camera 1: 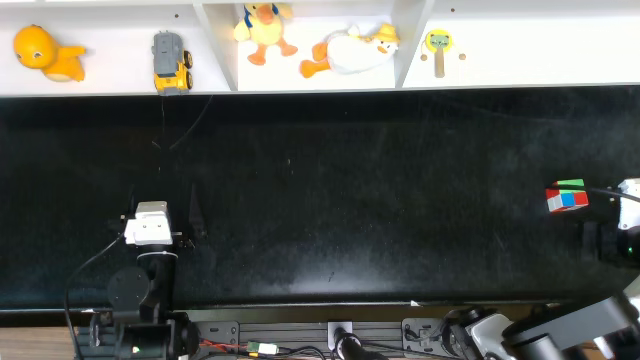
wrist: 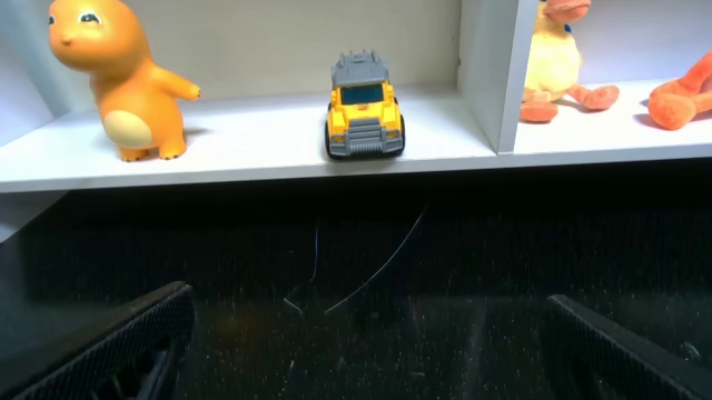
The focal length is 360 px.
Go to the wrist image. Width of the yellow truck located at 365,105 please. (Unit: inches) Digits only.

2.1

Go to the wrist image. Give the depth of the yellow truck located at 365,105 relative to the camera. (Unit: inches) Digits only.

10.7

